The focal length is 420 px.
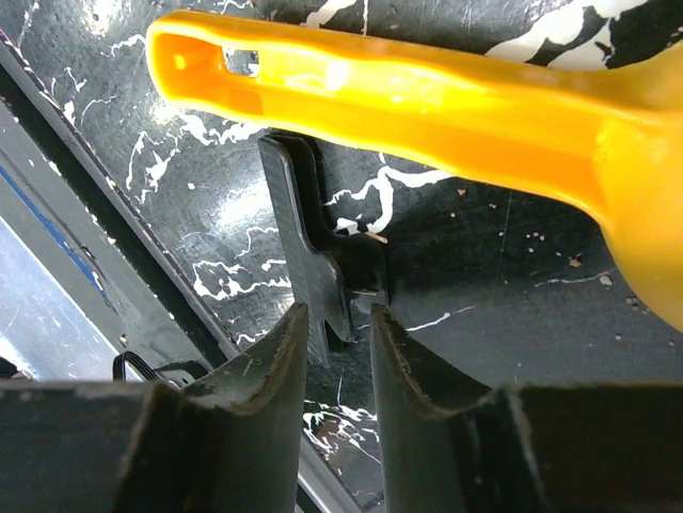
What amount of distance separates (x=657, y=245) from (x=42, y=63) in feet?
0.789

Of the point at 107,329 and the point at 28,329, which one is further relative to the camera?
the point at 28,329

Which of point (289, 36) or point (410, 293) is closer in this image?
point (289, 36)

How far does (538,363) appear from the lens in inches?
5.52

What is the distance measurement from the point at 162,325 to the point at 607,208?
0.869ft

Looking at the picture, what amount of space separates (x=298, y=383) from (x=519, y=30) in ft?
0.333

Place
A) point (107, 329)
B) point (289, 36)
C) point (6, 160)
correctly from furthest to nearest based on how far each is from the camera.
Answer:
1. point (107, 329)
2. point (6, 160)
3. point (289, 36)

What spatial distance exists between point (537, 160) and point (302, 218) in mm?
83

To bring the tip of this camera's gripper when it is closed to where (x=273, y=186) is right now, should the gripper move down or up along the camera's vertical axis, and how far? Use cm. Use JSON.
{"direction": "up", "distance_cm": 4.6}

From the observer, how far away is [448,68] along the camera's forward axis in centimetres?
8.6

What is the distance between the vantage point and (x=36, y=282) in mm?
352

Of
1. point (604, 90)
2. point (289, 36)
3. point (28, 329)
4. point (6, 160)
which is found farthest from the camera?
point (28, 329)

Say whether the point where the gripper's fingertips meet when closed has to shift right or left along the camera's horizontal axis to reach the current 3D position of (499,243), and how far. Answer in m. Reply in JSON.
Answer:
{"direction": "right", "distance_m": 0.047}

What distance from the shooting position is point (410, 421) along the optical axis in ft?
0.220

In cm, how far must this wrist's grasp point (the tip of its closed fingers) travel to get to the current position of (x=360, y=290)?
1.3

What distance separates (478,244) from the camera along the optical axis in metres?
0.127

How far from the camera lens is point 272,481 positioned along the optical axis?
7.7 centimetres

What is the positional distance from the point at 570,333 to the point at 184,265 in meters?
0.182

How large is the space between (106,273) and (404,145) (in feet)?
0.822

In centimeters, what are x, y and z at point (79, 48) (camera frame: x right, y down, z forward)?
(-10.9, -8.7, 17.0)

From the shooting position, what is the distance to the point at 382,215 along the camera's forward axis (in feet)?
0.455

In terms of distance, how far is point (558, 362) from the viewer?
0.136 meters

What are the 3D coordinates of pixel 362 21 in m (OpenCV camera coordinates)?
(0.004, -0.062, 0.108)

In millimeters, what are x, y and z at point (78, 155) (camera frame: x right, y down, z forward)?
(-154, -61, 239)

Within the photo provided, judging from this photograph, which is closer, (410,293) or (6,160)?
(410,293)

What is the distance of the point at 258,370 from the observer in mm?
88

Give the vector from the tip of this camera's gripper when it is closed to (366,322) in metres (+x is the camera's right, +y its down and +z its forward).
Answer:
(0.010, 0.006, 0.022)
